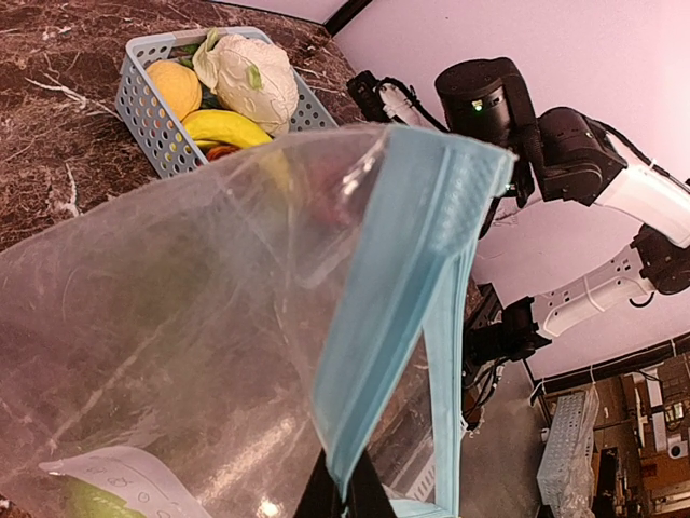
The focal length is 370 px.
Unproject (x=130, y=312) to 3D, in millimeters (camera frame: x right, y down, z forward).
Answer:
(-173, 44, 278)

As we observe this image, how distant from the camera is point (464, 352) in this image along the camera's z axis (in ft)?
1.95

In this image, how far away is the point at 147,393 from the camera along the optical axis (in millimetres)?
263

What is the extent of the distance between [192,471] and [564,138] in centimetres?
41.6

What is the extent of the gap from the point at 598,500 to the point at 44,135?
3.97 meters

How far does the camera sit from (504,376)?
686 mm

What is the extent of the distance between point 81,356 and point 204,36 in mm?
336

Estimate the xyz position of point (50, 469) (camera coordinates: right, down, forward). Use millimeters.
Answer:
(-207, 152, 181)

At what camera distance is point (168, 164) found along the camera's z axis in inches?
12.63

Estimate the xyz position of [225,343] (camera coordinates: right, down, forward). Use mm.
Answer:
(-103, 78, 333)

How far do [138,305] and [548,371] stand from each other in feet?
2.81

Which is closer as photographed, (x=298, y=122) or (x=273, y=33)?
(x=298, y=122)

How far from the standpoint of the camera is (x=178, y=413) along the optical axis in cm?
27.5

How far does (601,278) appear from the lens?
417mm

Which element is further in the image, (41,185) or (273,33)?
(273,33)

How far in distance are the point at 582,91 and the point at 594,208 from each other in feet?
0.76

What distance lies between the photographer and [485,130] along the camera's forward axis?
256 mm

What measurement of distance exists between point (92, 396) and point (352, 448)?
0.25 metres

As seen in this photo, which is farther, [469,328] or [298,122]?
[469,328]

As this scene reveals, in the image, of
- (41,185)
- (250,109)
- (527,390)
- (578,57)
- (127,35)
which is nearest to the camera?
(41,185)

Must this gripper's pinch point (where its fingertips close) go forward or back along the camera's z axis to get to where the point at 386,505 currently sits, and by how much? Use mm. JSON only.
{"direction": "back", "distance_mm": 31}

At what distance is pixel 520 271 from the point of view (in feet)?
2.43

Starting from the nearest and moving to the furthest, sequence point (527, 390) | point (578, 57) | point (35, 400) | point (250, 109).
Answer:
point (35, 400) → point (250, 109) → point (578, 57) → point (527, 390)

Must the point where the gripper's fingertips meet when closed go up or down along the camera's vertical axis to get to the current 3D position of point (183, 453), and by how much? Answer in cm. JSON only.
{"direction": "down", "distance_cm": 10.6}

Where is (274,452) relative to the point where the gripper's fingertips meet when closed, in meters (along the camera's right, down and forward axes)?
(-0.060, 0.127, 0.222)

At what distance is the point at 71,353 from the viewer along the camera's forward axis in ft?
0.75

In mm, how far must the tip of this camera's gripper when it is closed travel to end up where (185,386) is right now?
245
